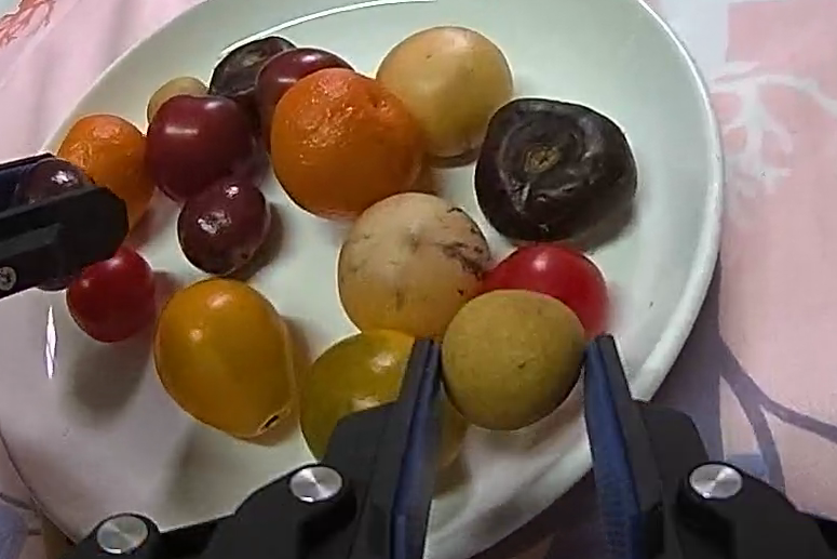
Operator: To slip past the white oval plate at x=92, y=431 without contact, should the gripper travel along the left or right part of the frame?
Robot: right
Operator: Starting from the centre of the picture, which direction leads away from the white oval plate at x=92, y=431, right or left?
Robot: right
